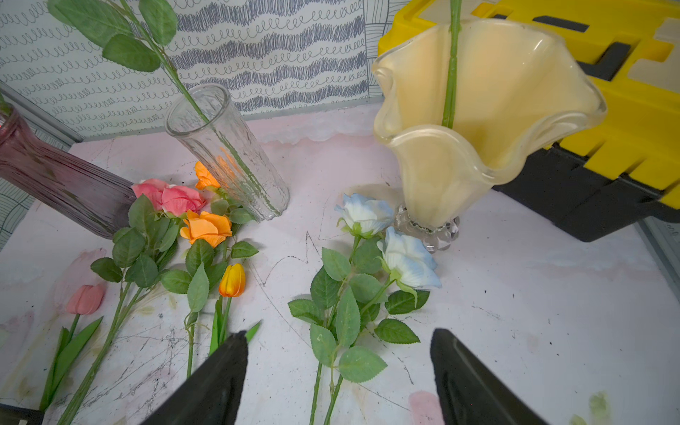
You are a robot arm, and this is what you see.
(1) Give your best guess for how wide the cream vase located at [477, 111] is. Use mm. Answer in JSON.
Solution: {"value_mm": 134}
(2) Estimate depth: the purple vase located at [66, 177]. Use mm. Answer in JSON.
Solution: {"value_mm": 350}
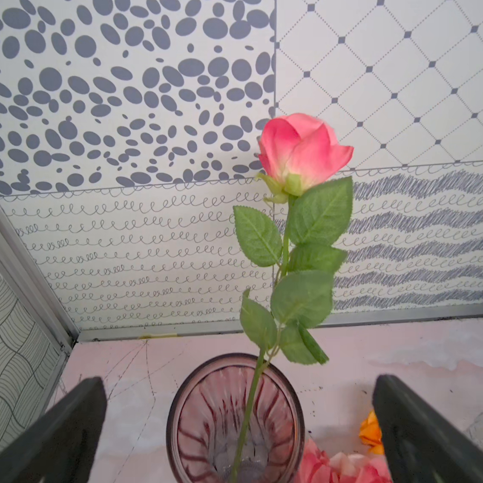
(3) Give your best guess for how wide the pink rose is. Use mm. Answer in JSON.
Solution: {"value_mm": 56}
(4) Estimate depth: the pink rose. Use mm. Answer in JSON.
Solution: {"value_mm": 201}
